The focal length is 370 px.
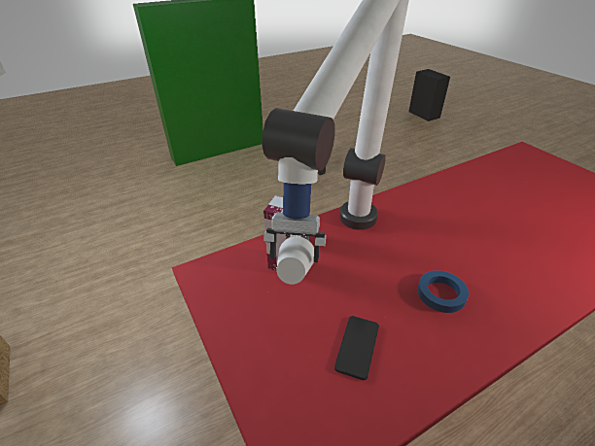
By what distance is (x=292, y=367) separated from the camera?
767mm

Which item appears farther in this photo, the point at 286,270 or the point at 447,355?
the point at 447,355

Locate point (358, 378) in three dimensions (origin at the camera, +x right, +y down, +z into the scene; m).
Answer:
(0.123, 0.313, 0.745)

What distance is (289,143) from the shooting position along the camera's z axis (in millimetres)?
586

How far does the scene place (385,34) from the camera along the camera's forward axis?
861mm

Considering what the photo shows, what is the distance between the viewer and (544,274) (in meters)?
0.967

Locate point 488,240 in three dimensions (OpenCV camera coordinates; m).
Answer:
(0.553, 0.050, 1.072)

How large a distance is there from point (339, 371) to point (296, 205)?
1.200ft

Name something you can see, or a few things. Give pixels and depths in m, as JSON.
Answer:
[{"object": "cup", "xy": [295, 259], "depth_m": 0.640}, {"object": "phone", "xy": [357, 348], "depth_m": 0.792}]

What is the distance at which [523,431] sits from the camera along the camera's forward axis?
1.299 metres

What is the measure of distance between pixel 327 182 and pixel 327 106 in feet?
6.433

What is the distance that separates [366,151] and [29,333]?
1.654 meters

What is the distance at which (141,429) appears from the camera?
1.312 m

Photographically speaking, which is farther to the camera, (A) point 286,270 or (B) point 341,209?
(B) point 341,209

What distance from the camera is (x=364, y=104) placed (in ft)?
3.122

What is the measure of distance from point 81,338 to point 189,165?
149.3cm

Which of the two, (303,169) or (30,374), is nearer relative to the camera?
(303,169)

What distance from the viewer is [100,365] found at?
150.5 cm
